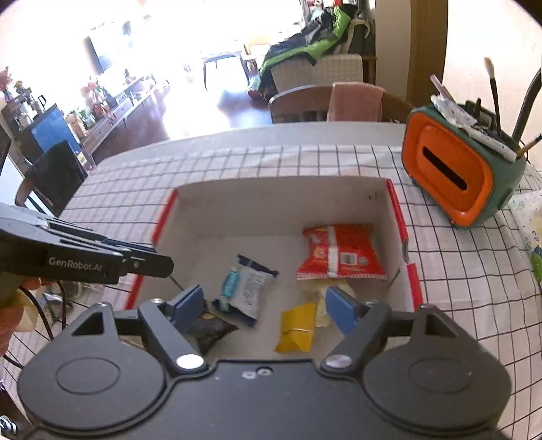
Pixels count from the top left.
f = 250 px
**Question:** Is point column 453, row 366 further away from the camera than the white-and-blue packet? If something is missing from the image, reply "can't see it".
**Answer:** no

**Question:** Can you tell how much farther the camera is from point column 195, row 214 than from the yellow packet located at column 298, row 327? Answer in a sentence. If something is missing from the image, reply "can't see it".
**Answer:** The difference in camera distance, point column 195, row 214 minus the yellow packet located at column 298, row 327, is 102 mm.

**Question:** The orange-red snack bag is how far from the camera? Answer in a sentence. If something is missing from the image, reply "can't see it".
**Answer:** The distance between the lens and the orange-red snack bag is 281 mm.

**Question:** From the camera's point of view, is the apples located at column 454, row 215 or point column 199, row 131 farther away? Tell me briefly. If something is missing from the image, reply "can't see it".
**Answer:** can't see it

**Question:** is there a black packet here
**Answer:** yes

